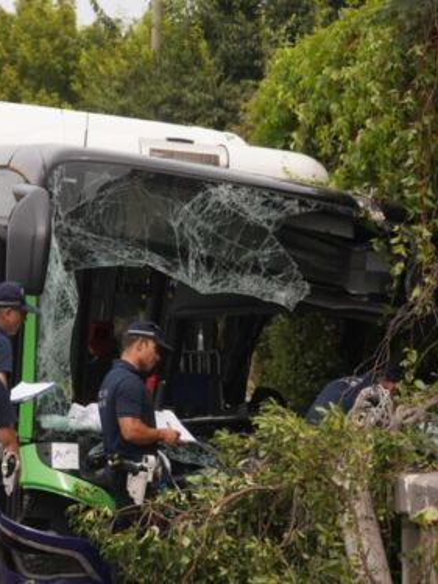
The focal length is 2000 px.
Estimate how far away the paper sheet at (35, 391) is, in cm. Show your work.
Edges: (9, 398), (54, 382)
True size ≈ 23.5 cm
Size in the image = √((54 - 9)² + (398 - 382)²) = 48 px
Distance = focal length · true size / size in the image = 2000 · 23.5 / 48 = 979.2 cm
